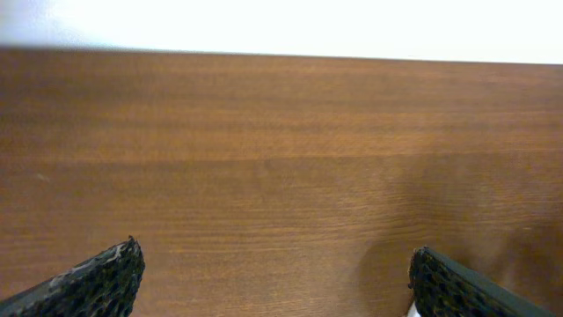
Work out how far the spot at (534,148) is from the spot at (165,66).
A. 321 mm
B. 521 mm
B. 521 mm

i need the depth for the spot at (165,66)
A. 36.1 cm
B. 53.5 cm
A. 36.1 cm

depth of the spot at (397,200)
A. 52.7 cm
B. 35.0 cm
B. 35.0 cm

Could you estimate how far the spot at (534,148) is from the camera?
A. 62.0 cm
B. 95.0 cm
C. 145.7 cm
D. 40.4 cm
D. 40.4 cm

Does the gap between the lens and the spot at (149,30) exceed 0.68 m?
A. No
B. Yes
A. No

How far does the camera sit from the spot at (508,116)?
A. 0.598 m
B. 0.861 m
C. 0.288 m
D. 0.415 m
D. 0.415 m

